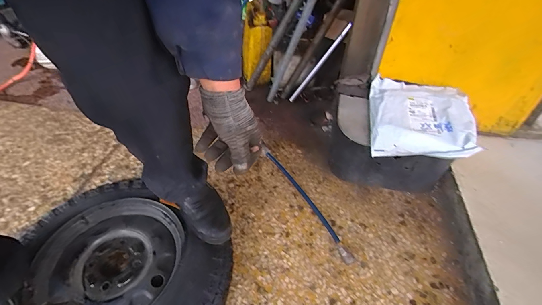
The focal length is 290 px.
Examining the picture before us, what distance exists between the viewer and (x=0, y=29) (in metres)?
1.578

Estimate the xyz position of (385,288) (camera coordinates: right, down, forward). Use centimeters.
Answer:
(27.2, 32.4, 68.6)

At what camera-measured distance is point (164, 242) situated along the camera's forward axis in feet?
2.249

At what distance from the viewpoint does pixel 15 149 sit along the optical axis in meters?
1.004

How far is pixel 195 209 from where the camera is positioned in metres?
0.662

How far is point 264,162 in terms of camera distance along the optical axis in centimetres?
95.7

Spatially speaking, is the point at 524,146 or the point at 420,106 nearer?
the point at 420,106

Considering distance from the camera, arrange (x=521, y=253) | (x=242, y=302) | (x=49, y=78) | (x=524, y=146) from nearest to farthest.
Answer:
(x=242, y=302) → (x=521, y=253) → (x=524, y=146) → (x=49, y=78)

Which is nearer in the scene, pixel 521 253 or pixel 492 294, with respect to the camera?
pixel 492 294

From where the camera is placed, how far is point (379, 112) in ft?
2.592

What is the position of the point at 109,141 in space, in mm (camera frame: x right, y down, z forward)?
(-578, -38, 1030)

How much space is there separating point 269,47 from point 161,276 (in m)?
0.850

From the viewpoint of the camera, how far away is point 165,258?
0.663 meters

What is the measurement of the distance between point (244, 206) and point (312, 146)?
35.1cm

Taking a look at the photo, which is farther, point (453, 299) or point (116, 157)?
point (116, 157)

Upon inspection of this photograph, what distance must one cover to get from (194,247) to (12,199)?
0.628 meters

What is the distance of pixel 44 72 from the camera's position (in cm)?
134.2

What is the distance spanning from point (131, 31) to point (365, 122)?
636mm

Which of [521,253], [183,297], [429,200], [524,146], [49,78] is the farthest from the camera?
[49,78]

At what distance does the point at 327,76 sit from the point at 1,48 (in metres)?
1.906

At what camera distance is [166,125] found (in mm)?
412

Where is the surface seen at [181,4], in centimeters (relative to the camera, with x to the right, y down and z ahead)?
(-9.1, -15.1, 29.5)

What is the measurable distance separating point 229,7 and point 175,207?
21.35 inches
